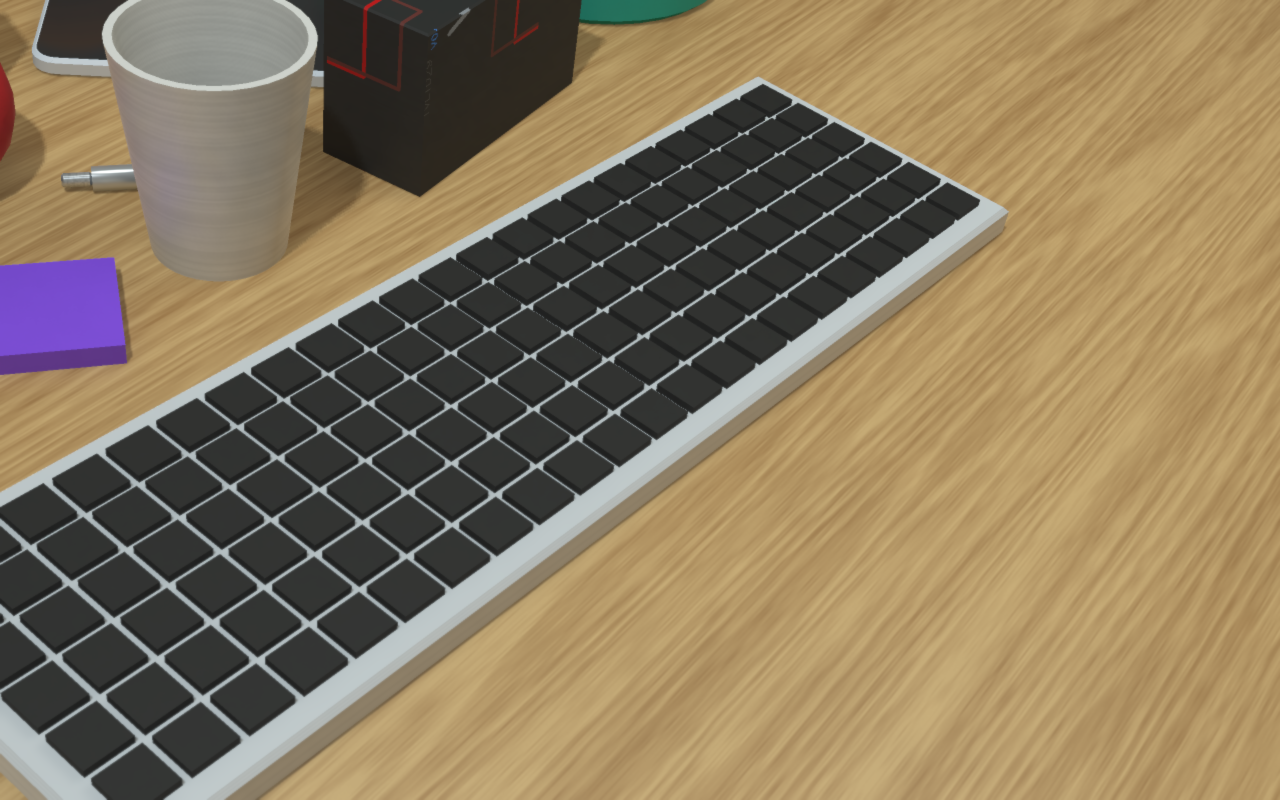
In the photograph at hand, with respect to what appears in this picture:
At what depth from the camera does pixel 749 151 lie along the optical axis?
2.273 feet

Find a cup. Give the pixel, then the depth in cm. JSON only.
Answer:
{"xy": [213, 136], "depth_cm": 56.4}

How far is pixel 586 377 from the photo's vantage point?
0.575 metres

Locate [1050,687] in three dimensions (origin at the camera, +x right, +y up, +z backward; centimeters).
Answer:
(12.5, -8.8, -52.1)

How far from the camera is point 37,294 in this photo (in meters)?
0.584

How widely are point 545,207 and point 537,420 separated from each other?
0.393ft

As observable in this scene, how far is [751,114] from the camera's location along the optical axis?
0.714 m

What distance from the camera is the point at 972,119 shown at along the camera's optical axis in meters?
0.768

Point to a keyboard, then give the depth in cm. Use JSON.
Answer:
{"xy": [439, 448], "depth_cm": 54.1}

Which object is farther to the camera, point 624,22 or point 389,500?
point 624,22

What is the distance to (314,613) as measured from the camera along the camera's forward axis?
48.5 cm

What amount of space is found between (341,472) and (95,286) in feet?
0.425

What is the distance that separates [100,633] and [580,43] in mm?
398

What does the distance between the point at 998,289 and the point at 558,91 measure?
0.208 m

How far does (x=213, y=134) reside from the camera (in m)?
0.564

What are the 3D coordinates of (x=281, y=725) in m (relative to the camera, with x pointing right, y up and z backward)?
(-0.096, -0.087, -0.457)

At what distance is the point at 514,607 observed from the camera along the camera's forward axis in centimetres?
51.7

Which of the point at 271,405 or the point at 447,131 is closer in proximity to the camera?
the point at 271,405

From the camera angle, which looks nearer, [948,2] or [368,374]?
[368,374]
